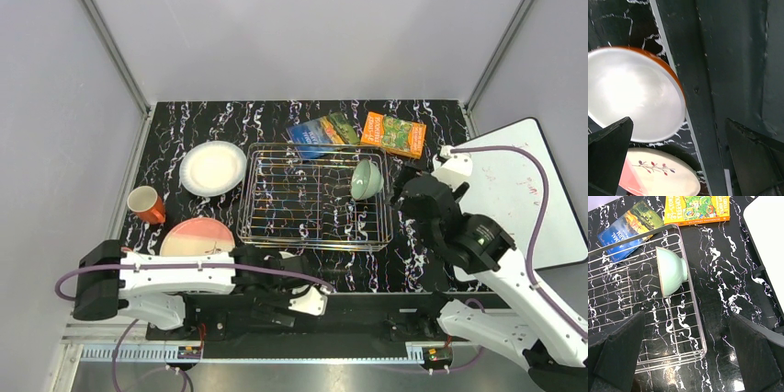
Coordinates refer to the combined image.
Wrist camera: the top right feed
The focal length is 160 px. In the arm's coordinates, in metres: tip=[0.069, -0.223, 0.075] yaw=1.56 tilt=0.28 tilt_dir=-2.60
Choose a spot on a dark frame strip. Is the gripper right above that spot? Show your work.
Dark frame strip: pixel (689, 81)
Going straight down, the gripper lands at: (680, 113)
Error right in the image ≈ 0.001 m
Error up in the image ≈ 0.002 m
Image right, in the arm's axes = (cos(yaw), sin(yaw)) = (cos(1.56), sin(1.56)) = (0.011, 1.000)
Image up, in the arm's axes = (-sin(yaw), cos(yaw)) = (-1.000, 0.011)
Move = error right * image right + error up * image up = 0.001 * (0.011, 1.000) + 0.002 * (-1.000, 0.011) = (-0.002, 0.001) m
Goal = tip + move = (0.069, -0.223) + (-0.002, 0.001) = (0.067, -0.222) m
Length of the move = sqrt((-0.002)^2 + 0.001^2) = 0.002 m
Lined up (within 0.02 m)? 0.002 < 0.02, so yes
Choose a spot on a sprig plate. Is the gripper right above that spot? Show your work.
Sprig plate: pixel (660, 175)
Going straight down, the gripper lands at: (680, 113)
Error right in the image ≈ -0.050 m
Error up in the image ≈ -0.232 m
Image right, in the arm's axes = (cos(yaw), sin(yaw)) = (cos(1.56), sin(1.56)) = (0.011, 1.000)
Image up, in the arm's axes = (-sin(yaw), cos(yaw)) = (-1.000, 0.011)
Move = error right * image right + error up * image up = -0.050 * (0.011, 1.000) + (-0.232) * (-1.000, 0.011) = (0.231, -0.053) m
Goal = tip + move = (0.069, -0.223) + (0.231, -0.053) = (0.300, -0.276) m
Length of the move = sqrt(0.231^2 + (-0.053)^2) = 0.237 m
Lined up (within 0.02 m)? 0.237 >= 0.02, so no
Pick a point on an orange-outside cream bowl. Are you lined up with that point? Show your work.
Orange-outside cream bowl: pixel (627, 94)
Going straight down, the gripper lands at: (680, 113)
Error right in the image ≈ -0.070 m
Error up in the image ≈ -0.006 m, ignoring height (the point only appears above the landing spot because of the viewpoint)
Image right, in the arm's axes = (cos(yaw), sin(yaw)) = (cos(1.56), sin(1.56)) = (0.011, 1.000)
Image up, in the arm's axes = (-sin(yaw), cos(yaw)) = (-1.000, 0.011)
Move = error right * image right + error up * image up = -0.070 * (0.011, 1.000) + (-0.006) * (-1.000, 0.011) = (0.005, -0.070) m
Goal = tip + move = (0.069, -0.223) + (0.005, -0.070) = (0.074, -0.293) m
Length of the move = sqrt(0.005^2 + (-0.070)^2) = 0.070 m
Lined up (within 0.02 m)? 0.070 >= 0.02, so no
